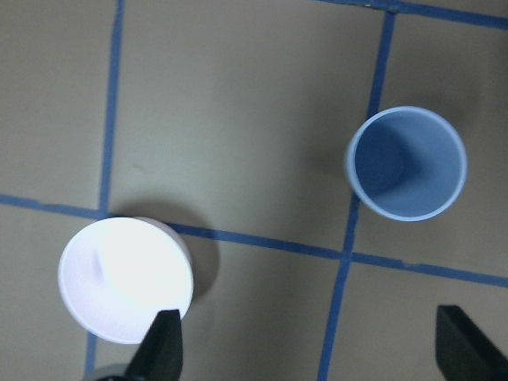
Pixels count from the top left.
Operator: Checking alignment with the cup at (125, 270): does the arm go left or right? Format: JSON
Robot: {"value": "left"}
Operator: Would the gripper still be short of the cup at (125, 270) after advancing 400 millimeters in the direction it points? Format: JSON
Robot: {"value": false}
